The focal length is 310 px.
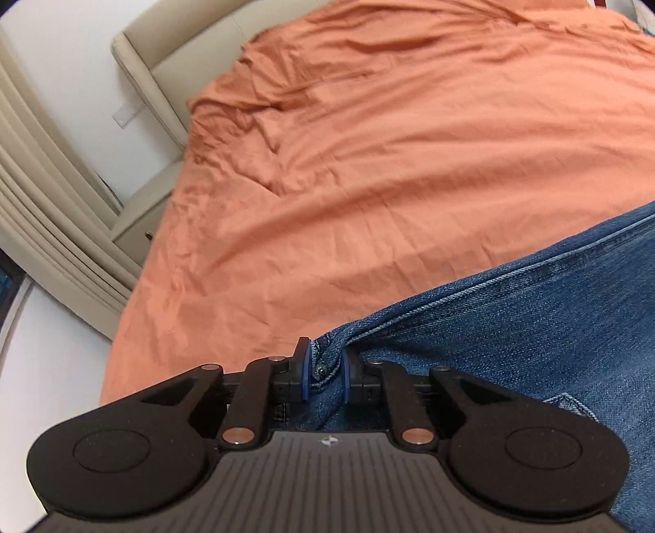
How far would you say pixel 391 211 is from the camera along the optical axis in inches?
10.44

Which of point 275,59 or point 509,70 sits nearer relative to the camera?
point 509,70

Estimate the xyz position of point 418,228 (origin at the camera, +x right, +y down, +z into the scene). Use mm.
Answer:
(75, -38, 242)

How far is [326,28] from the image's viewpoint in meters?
0.582

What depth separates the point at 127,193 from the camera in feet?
3.948

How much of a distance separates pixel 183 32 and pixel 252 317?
43.09 inches

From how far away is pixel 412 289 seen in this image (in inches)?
8.57

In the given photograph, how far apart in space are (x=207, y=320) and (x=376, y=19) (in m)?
0.778

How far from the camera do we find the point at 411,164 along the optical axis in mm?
297

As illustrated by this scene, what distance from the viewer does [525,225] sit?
20.6cm

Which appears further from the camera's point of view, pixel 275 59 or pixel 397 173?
pixel 275 59

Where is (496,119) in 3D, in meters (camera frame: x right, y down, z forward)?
(0.206, -0.189, 0.295)

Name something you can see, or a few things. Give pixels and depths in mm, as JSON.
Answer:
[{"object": "orange bed sheet", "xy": [409, 144], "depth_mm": 332}, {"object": "beige headboard", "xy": [172, 53], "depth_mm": 771}]

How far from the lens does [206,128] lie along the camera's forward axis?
0.720 m

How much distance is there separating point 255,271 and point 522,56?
0.624 m

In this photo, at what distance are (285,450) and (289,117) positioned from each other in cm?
59.2

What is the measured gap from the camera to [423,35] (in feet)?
1.748

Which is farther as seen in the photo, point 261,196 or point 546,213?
point 261,196
